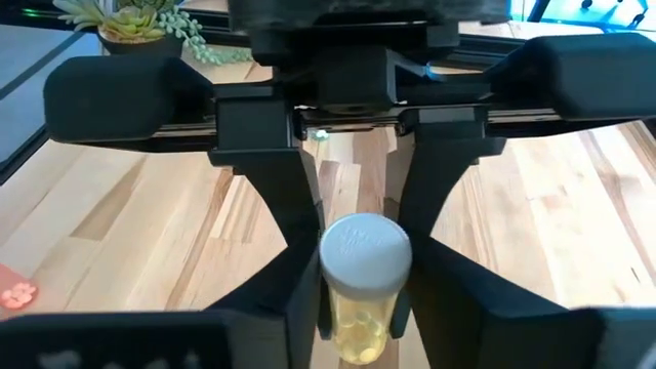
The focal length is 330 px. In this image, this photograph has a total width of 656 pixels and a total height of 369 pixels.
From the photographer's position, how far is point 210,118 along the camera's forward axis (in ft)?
0.346

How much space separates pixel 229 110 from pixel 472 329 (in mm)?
85

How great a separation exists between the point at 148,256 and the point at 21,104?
30.8cm

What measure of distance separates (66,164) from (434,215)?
400mm

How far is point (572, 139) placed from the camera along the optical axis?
1.333ft

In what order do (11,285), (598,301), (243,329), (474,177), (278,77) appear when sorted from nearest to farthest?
(243,329), (278,77), (11,285), (598,301), (474,177)

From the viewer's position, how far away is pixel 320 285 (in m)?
0.094

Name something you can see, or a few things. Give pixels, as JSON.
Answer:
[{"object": "small clear-yellow bottle", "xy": [361, 292]}]

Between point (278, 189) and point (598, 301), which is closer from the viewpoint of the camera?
point (278, 189)

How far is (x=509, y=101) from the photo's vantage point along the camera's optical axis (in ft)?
0.390

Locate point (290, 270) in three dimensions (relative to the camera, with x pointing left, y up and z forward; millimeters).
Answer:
(10, -19, 75)

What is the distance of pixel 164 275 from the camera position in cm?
27.9

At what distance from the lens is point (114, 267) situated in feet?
0.924

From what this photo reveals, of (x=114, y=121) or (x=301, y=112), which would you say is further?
(x=301, y=112)

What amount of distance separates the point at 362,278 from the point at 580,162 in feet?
1.342

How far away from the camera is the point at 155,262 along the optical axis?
0.938 ft

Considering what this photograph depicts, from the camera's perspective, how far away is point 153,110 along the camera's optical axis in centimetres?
8.3

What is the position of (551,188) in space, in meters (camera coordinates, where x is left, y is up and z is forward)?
(-0.235, -0.003, 0.356)
